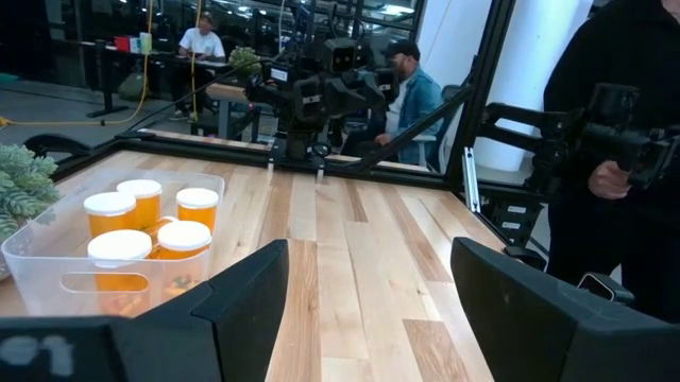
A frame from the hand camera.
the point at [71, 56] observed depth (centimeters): 363.9
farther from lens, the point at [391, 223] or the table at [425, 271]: point at [391, 223]
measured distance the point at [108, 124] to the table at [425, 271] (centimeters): 367.8
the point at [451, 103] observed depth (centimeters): 71.2
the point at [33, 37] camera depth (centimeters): 358.7
